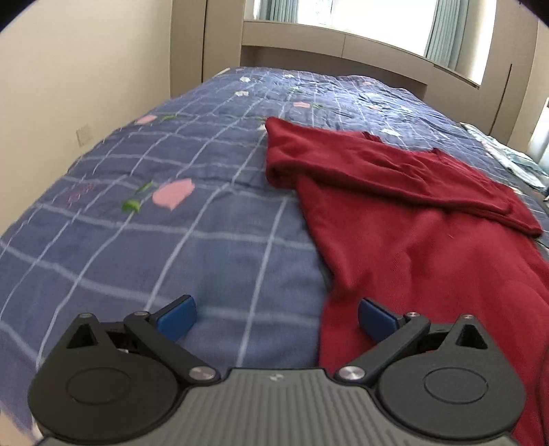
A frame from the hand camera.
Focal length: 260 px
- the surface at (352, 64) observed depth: 1.488 m.
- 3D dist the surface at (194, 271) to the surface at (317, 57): 1.925 m.
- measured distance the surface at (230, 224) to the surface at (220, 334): 0.098 m.
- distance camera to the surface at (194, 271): 0.171 m.
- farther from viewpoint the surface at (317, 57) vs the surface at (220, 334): The surface at (317, 57).
